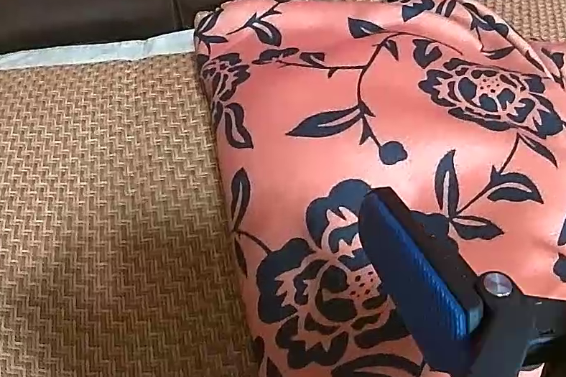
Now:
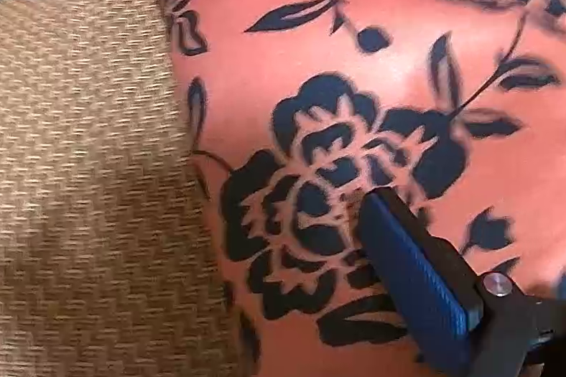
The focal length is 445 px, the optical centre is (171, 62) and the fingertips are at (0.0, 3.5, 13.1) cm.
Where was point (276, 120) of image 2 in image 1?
[310, 215]
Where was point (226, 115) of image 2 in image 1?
[267, 206]
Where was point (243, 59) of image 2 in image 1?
[284, 159]
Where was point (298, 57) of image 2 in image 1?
[330, 163]
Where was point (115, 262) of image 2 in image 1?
[154, 317]
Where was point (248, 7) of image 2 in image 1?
[288, 109]
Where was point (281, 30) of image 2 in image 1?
[317, 137]
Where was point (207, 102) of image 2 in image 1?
[250, 191]
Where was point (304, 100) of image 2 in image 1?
[334, 201]
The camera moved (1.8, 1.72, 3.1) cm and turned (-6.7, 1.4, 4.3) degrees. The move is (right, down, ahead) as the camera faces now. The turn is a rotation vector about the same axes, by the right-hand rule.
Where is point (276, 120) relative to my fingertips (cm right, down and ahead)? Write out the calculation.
Same point in image 1: (310, 215)
Lens distortion: too large to triangulate
Estimated depth ≈ 14.0 cm
Right of the camera = (x - centre x) × depth / focal length = (276 - 171) × 14.0 / 445 = 3.3 cm
Down from the camera = (y - centre y) × depth / focal length = (120 - 62) × 14.0 / 445 = 1.8 cm
From the fingertips = (right, down, depth) - fingertips = (3.3, 1.8, 14.0) - (0.0, 3.5, 13.1) = (3.3, -1.7, 0.9) cm
Would closing now pinch that exact spot? maybe
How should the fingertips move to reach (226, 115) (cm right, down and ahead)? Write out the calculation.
Same point in image 1: (267, 206)
Lens distortion: too large to triangulate
Estimated depth ≈ 15.2 cm
Right of the camera = (x - centre x) × depth / focal length = (226 - 171) × 15.2 / 445 = 1.9 cm
Down from the camera = (y - centre y) × depth / focal length = (115 - 62) × 15.2 / 445 = 1.8 cm
From the fingertips = (right, down, depth) - fingertips = (1.9, 1.8, 15.2) - (0.0, 3.5, 13.1) = (1.9, -1.7, 2.1) cm
Would closing now pinch that exact spot? no
